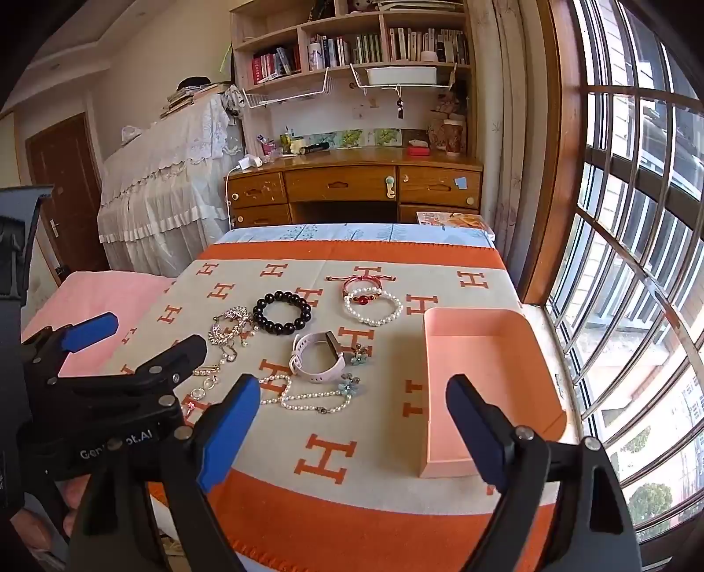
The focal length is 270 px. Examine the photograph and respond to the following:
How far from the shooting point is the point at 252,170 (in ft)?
3.598

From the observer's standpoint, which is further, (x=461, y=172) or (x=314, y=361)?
(x=461, y=172)

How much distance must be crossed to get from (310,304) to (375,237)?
0.235 m

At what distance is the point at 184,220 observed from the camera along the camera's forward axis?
1205 mm

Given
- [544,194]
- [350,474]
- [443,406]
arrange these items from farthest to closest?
1. [544,194]
2. [443,406]
3. [350,474]

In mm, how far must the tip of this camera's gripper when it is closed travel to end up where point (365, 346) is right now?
193

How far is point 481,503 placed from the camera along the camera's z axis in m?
0.163

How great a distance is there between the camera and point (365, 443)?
0.743 feet

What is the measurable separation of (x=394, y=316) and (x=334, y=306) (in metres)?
0.088

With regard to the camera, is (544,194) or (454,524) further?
(544,194)

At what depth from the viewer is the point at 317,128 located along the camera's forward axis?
1.354m

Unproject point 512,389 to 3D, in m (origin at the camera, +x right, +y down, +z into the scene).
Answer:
(0.173, 0.094, 0.245)

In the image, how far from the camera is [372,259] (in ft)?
1.567

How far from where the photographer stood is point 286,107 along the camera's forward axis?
4.217 ft

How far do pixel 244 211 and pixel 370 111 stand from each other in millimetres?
897

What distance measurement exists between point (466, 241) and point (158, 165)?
170.3cm

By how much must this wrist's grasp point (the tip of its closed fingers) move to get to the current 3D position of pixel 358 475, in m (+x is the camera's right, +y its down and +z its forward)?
(0.004, 0.116, 0.073)

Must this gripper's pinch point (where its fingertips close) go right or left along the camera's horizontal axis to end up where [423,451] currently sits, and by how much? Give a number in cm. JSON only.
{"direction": "right", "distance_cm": 5.8}

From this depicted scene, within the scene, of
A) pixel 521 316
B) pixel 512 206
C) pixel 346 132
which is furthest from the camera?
pixel 346 132

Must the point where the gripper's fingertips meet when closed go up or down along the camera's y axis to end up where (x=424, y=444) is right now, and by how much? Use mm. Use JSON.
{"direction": "down", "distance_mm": 83}

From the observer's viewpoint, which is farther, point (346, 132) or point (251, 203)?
point (346, 132)

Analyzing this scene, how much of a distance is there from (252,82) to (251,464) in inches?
67.39

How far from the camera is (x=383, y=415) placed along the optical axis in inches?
9.82

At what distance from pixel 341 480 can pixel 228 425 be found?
0.172m

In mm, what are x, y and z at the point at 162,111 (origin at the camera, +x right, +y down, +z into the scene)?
(-1276, -1279, 1096)

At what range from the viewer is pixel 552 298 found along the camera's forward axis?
0.784 m

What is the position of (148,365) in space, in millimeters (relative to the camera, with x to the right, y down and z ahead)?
(-97, 30, 98)
